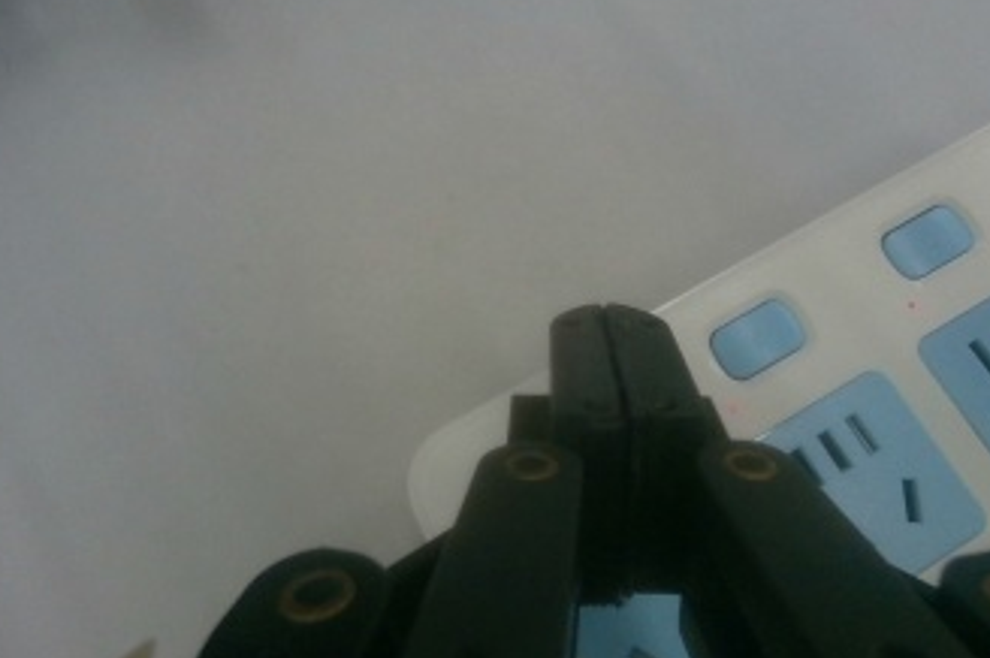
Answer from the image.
Judging by the image, how wide do you think the blue switch located at (931, 239) is? (Unit: m)
That'd be about 0.011 m.
